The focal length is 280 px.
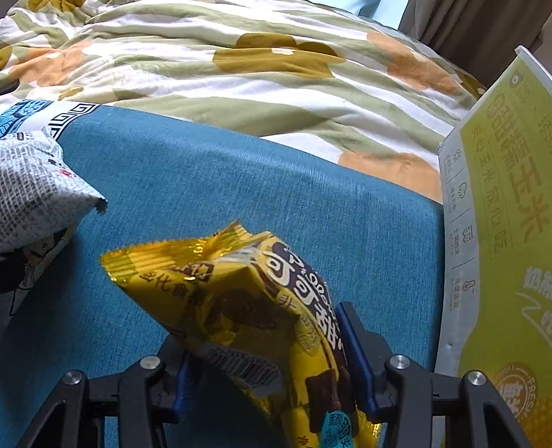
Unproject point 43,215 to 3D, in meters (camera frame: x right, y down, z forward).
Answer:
(-0.080, -0.004, 0.069)

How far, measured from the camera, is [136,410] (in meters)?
0.05

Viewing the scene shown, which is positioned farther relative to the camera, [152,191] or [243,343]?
[152,191]

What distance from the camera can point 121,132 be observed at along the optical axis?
156 millimetres

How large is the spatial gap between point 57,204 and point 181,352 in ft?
0.22

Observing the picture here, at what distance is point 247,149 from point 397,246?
0.357ft

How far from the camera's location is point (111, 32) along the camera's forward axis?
493 mm

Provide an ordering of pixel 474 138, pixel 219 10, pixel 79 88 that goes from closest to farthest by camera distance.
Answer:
pixel 474 138 → pixel 79 88 → pixel 219 10

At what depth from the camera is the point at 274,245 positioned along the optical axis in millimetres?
85

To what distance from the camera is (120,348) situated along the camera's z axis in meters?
0.10

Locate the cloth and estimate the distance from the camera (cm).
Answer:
(226,184), 15.0 cm

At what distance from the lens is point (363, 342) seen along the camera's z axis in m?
0.09

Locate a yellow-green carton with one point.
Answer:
(513, 220)

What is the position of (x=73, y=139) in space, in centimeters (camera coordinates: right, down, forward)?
(-13.9, -6.1, 14.5)

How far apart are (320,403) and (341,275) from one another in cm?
7.7

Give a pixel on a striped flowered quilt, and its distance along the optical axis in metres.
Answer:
[205,46], 0.494 metres

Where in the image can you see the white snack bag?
(12,198)

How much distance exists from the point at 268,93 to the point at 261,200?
0.33 metres

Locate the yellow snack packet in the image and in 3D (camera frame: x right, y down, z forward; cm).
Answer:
[253, 318], at (-0.6, 2.6, 7.1)

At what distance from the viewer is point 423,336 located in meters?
0.13

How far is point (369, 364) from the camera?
0.242 ft

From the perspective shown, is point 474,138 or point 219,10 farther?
point 219,10
